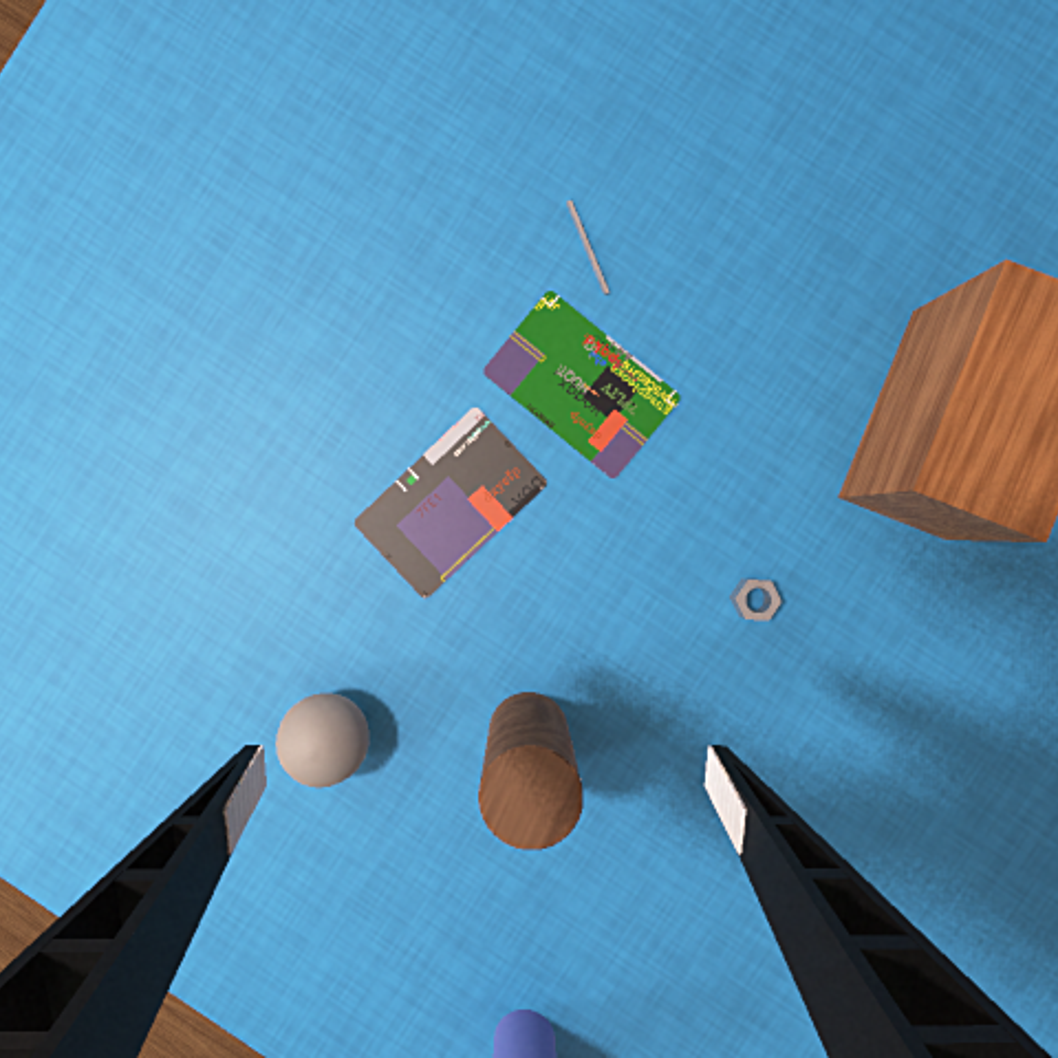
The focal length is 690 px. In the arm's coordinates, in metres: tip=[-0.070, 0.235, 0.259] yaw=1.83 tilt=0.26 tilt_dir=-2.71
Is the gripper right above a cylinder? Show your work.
Cylinder: pixel (530, 774)
Where the gripper would land: (505, 638)
Gap right in the picture ~ 0.012 m
Gap up in the picture ~ -0.037 m
Picture right, in the arm's axes = (cos(yaw), sin(yaw)) = (cos(1.83), sin(1.83)) = (-0.256, 0.967)
Picture up, in the arm's axes = (-sin(yaw), cos(yaw)) = (-0.967, -0.256)
Move = gap right * picture right + gap up * picture up = 0.012 * (-0.256, 0.967) + (-0.037) * (-0.967, -0.256) = (0.033, 0.021) m
Target = tip + move = (-0.070, 0.235) + (0.033, 0.021) = (-0.037, 0.256) m
Distance to move = sqrt(0.033**2 + 0.021**2) = 0.039 m
Lined up (within 0.02 m)? 0.039 >= 0.02, so no
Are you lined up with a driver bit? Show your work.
Driver bit: pixel (587, 247)
Where the gripper would land: (505, 638)
Gap right in the picture ~ 0.040 m
Gap up in the picture ~ 0.194 m
Picture right, in the arm's axes = (cos(yaw), sin(yaw)) = (cos(1.83), sin(1.83)) = (-0.256, 0.967)
Picture up, in the arm's axes = (-sin(yaw), cos(yaw)) = (-0.967, -0.256)
Move = gap right * picture right + gap up * picture up = 0.040 * (-0.256, 0.967) + 0.194 * (-0.967, -0.256) = (-0.198, -0.011) m
Target = tip + move = (-0.070, 0.235) + (-0.198, -0.011) = (-0.268, 0.224) m
Distance to move = sqrt((-0.198)**2 + (-0.011)**2) = 0.198 m
Lined up (within 0.02 m)? 0.198 >= 0.02, so no
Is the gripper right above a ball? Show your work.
Ball: pixel (322, 739)
Where the gripper would land: (505, 638)
Gap right in the picture ~ -0.080 m
Gap up in the picture ~ -0.039 m
Picture right, in the arm's axes = (cos(yaw), sin(yaw)) = (cos(1.83), sin(1.83)) = (-0.256, 0.967)
Picture up, in the arm's axes = (-sin(yaw), cos(yaw)) = (-0.967, -0.256)
Move = gap right * picture right + gap up * picture up = -0.080 * (-0.256, 0.967) + (-0.039) * (-0.967, -0.256) = (0.058, -0.067) m
Target = tip + move = (-0.070, 0.235) + (0.058, -0.067) = (-0.012, 0.168) m
Distance to move = sqrt(0.058**2 + (-0.067)**2) = 0.089 m
Lined up (within 0.02 m)? 0.089 >= 0.02, so no
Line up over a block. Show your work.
Block: pixel (990, 406)
Where the gripper would land: (505, 638)
Gap right in the picture ~ 0.195 m
Gap up in the picture ~ 0.104 m
Picture right, in the arm's axes = (cos(yaw), sin(yaw)) = (cos(1.83), sin(1.83)) = (-0.256, 0.967)
Picture up, in the arm's axes = (-sin(yaw), cos(yaw)) = (-0.967, -0.256)
Move = gap right * picture right + gap up * picture up = 0.195 * (-0.256, 0.967) + 0.104 * (-0.967, -0.256) = (-0.150, 0.162) m
Target = tip + move = (-0.070, 0.235) + (-0.150, 0.162) = (-0.220, 0.397) m
Distance to move = sqrt((-0.150)**2 + 0.162**2) = 0.221 m
Lined up before the move (within 0.02 m)? 0.221 >= 0.02, so no
